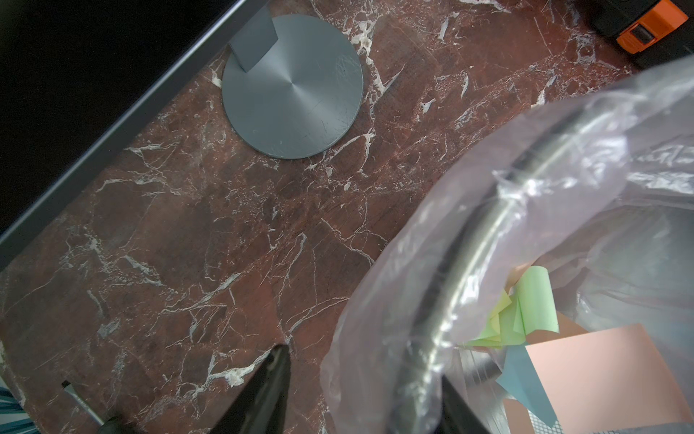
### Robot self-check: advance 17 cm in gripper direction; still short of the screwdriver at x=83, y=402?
Nope

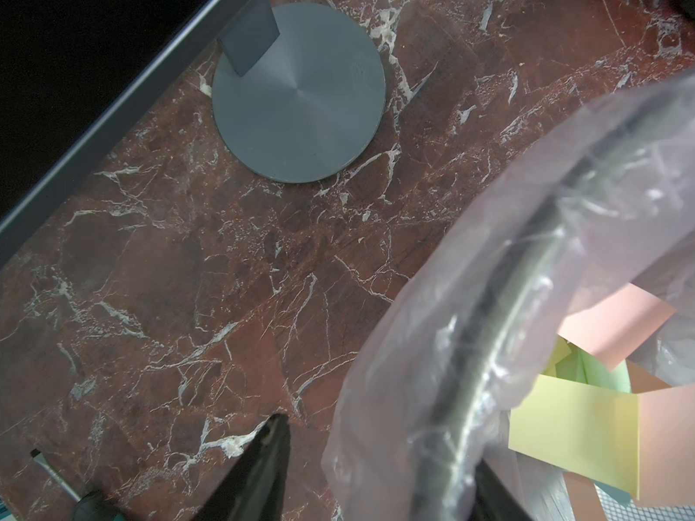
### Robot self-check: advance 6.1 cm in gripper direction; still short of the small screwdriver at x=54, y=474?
Yep

